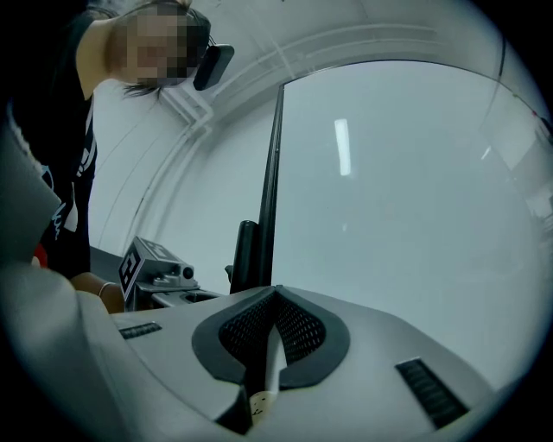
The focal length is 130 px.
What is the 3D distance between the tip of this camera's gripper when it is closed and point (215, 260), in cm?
72.5

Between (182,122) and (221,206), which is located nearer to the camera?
(221,206)

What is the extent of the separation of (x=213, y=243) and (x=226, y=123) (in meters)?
2.015

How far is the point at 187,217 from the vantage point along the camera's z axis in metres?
1.104

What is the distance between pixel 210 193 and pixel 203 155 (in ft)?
2.676

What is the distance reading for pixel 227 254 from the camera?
68.4cm

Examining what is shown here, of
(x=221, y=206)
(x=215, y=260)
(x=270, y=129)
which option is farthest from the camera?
(x=270, y=129)

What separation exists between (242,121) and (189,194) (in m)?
1.216

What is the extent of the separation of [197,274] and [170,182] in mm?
950

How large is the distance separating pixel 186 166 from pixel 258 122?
3.050 feet

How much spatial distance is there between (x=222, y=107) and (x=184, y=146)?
826 millimetres

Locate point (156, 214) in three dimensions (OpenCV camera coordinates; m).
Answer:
(-1.036, -0.032, 0.892)

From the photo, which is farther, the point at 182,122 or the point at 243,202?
the point at 182,122

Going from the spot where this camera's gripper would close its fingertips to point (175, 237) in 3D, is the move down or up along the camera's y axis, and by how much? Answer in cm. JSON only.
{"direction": "down", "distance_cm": 12.9}

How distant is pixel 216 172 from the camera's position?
1.165m

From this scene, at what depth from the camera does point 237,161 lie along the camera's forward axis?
1047 mm

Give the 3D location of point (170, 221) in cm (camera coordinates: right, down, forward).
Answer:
(-100.0, 3.0, 103.0)

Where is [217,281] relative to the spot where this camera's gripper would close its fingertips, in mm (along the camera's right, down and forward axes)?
(-321, 297, 534)

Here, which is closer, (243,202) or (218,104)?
(243,202)

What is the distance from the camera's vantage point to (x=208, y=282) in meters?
0.671

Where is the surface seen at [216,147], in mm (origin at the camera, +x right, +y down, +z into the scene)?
(-811, -953, 1533)

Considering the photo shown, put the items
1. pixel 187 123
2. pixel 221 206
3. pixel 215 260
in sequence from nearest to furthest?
pixel 215 260
pixel 221 206
pixel 187 123

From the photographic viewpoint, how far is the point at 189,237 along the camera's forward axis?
948mm

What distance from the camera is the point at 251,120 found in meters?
1.383

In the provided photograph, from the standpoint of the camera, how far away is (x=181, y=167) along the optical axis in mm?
1153

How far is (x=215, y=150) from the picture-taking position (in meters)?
1.481
